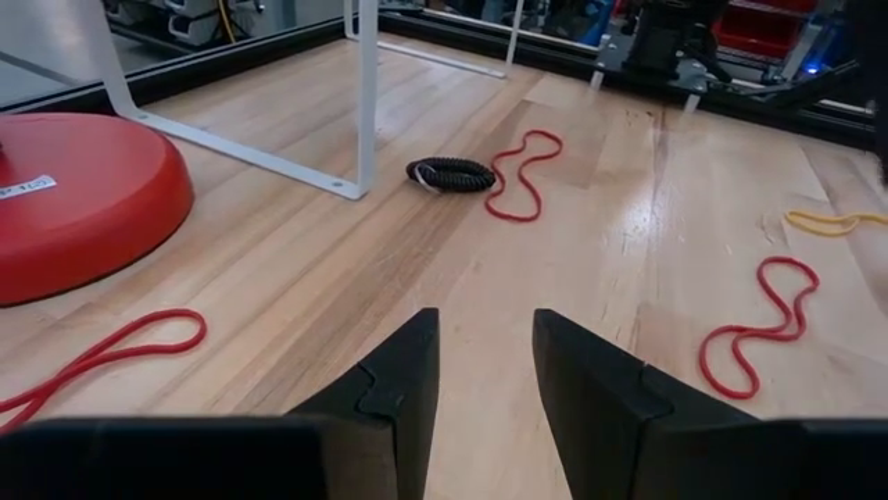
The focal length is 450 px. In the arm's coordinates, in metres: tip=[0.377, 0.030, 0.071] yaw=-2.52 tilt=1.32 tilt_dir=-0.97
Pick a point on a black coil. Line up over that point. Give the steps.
Black coil: pixel (451, 174)
Spot straight below the gripper: (453, 491)
Offset right in the image ≈ -0.004 m
Offset up in the image ≈ 0.201 m
Image right, in the arm's axes = (cos(yaw), sin(yaw)) = (cos(-2.52), sin(-2.52)) = (-0.813, -0.582)
Image up, in the arm's axes = (-sin(yaw), cos(yaw)) = (0.582, -0.813)
Move = offset right × image right + offset up × image up = -0.004 × (-0.813, -0.582) + 0.201 × (0.582, -0.813) = (0.120, -0.161) m
Target = tip + move = (0.377, 0.030) + (0.120, -0.161) = (0.497, -0.131) m
Length of the move = √(0.120² + (-0.161)²) = 0.201 m
Lined up before moving (within 0.02 m)? 0.201 ≥ 0.02, so no
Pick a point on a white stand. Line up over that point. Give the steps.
White stand: pixel (100, 42)
Spot straight below the gripper: (453, 491)
Offset right in the image ≈ -0.249 m
Offset up in the image ≈ 0.250 m
Image right, in the arm's axes = (cos(yaw), sin(yaw)) = (cos(-2.52), sin(-2.52)) = (-0.813, -0.582)
Image up, in the arm's axes = (-sin(yaw), cos(yaw)) = (0.582, -0.813)
Move = offset right × image right + offset up × image up = -0.249 × (-0.813, -0.582) + 0.250 × (0.582, -0.813) = (0.348, -0.058) m
Target = tip + move = (0.377, 0.030) + (0.348, -0.058) = (0.725, -0.028) m
Length of the move = √(0.348² + (-0.058)²) = 0.353 m
Lined up before moving (within 0.02 m)? 0.353 ≥ 0.02, so no
